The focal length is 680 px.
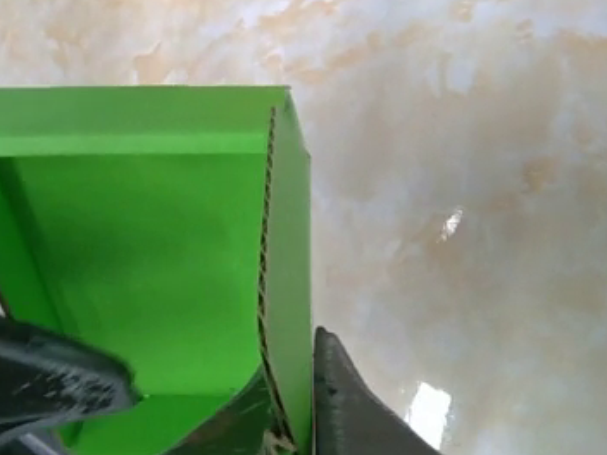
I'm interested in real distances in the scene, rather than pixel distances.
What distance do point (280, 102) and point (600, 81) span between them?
0.15 m

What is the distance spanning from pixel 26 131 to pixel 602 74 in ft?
0.65

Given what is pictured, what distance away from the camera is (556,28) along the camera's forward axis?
25.7 cm

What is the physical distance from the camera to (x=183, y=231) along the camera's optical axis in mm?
180

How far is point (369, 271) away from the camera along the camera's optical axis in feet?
0.99

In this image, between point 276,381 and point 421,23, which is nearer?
point 276,381

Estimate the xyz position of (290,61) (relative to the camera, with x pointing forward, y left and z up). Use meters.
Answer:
(0.348, 0.006, 0.084)

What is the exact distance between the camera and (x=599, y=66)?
0.803 ft

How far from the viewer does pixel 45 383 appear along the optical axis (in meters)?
0.15

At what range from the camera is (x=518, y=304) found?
0.26m

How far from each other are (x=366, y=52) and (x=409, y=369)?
0.15 metres

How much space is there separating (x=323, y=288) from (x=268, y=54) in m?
0.13

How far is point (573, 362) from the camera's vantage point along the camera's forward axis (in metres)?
0.24

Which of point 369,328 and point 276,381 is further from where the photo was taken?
point 369,328

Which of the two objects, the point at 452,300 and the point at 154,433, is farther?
the point at 452,300

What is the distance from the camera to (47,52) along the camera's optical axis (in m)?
0.51

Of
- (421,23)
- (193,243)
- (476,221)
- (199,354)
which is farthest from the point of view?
(421,23)

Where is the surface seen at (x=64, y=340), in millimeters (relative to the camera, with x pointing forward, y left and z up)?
(157, 55, -26)

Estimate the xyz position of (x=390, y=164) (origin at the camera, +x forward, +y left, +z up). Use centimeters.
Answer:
(30.1, -3.9, 2.8)

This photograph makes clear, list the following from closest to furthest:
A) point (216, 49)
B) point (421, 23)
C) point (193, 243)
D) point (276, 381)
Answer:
point (276, 381), point (193, 243), point (421, 23), point (216, 49)

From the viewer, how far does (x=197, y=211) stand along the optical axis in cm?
17.5
